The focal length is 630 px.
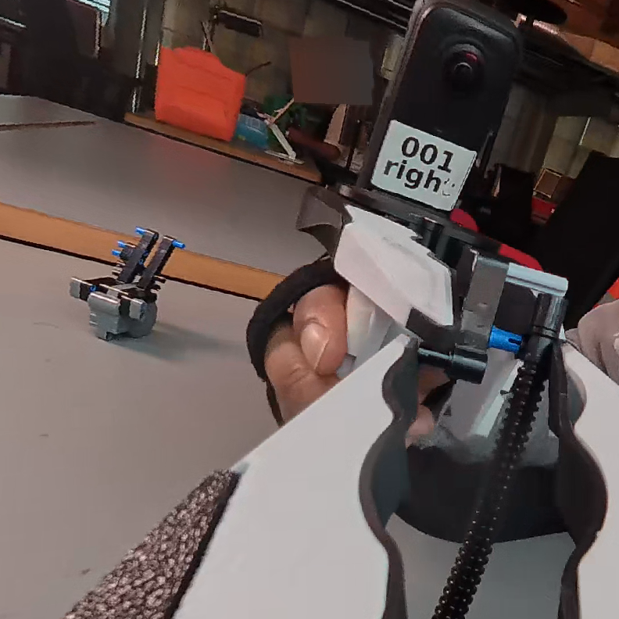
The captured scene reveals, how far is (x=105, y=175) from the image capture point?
3.339 feet

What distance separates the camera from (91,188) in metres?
0.90

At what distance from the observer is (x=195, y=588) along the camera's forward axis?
0.08 meters

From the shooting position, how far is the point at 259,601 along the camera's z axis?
7.4cm

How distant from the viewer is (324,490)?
0.09 metres

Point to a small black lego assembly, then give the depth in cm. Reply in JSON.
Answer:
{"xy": [476, 341], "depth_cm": 14.1}

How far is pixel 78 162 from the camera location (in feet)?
3.51

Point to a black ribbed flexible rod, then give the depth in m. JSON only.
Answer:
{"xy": [488, 508], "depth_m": 0.132}

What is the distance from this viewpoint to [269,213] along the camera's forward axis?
44.45 inches

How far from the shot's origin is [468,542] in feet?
0.43
